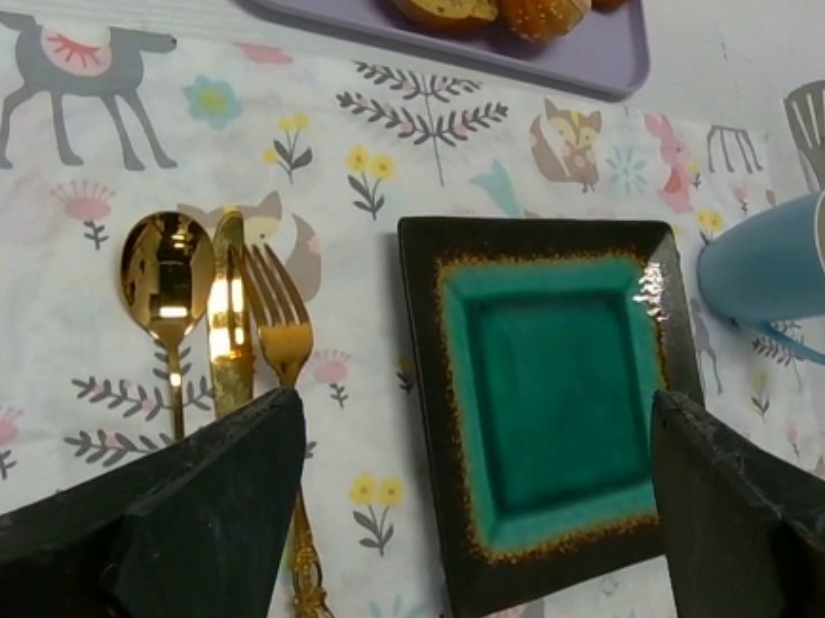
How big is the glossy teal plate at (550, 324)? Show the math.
True span ≈ 20.4 cm
Edge pixels: (537, 222), (585, 576)
Apparent span = sqrt((585 - 537)^2 + (576 - 222)^2) = 357 px
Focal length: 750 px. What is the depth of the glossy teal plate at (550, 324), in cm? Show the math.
Distance = focal length * true span / apparent span = 750 * 20.4 / 357 = 42.9 cm
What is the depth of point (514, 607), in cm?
38.9
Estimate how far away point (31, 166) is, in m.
0.307
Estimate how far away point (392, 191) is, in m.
0.406
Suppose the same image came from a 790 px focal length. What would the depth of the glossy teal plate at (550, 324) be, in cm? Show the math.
Distance = focal length * true span / apparent span = 790 * 20.4 / 357 = 45.1 cm
